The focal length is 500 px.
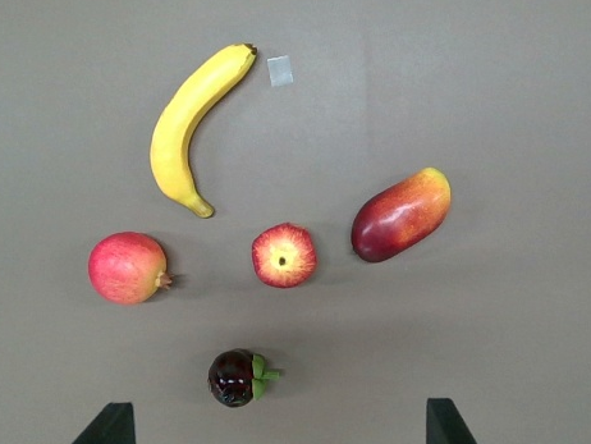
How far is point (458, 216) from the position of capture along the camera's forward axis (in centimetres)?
54.4

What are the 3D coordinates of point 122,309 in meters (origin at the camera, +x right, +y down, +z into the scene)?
(-0.201, 0.101, 0.584)

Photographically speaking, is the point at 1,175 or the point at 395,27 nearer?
the point at 395,27

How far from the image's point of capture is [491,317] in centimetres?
55.6

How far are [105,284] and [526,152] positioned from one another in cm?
46.8

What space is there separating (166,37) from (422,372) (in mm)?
473

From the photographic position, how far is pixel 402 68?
1.735 feet

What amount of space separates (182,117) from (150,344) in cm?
26.7

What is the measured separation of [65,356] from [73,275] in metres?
0.100

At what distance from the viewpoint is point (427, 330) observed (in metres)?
0.562

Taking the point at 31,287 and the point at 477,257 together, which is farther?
the point at 31,287

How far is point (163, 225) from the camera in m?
0.568

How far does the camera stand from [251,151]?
55.1cm

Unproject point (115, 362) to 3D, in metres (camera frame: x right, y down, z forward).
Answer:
(-0.212, 0.167, 0.593)

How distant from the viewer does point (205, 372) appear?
587 mm

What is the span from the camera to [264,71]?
0.539 meters

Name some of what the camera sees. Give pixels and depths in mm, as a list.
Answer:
- small white tag (280, 72): 538 mm
